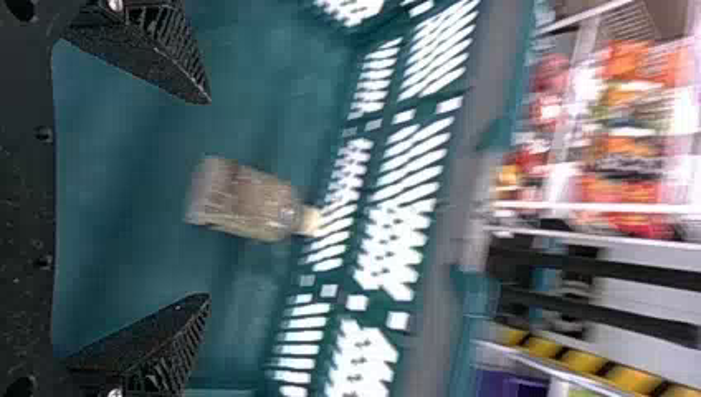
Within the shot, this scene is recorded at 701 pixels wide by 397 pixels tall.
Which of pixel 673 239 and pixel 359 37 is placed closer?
pixel 359 37

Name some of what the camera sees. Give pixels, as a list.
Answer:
- small bottle (248,204)

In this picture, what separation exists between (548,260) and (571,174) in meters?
0.291

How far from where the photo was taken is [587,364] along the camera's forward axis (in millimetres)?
1630

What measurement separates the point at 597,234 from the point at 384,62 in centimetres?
108.3

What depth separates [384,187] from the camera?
317mm

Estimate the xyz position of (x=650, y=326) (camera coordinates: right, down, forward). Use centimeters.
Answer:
(92.8, 40.9, 112.1)

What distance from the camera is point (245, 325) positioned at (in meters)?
0.382

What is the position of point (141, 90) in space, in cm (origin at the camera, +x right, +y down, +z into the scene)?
(-19.8, -9.8, 32.8)

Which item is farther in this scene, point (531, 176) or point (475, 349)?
point (531, 176)

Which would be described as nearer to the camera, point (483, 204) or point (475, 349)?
point (475, 349)

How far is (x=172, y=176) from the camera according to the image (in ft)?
1.126

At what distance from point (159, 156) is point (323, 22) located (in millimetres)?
234

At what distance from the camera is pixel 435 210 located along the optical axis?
258 mm

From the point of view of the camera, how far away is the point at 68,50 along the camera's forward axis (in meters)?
0.299

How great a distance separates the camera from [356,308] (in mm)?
298

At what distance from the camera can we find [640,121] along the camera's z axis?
111.5 cm

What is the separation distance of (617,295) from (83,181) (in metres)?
2.065
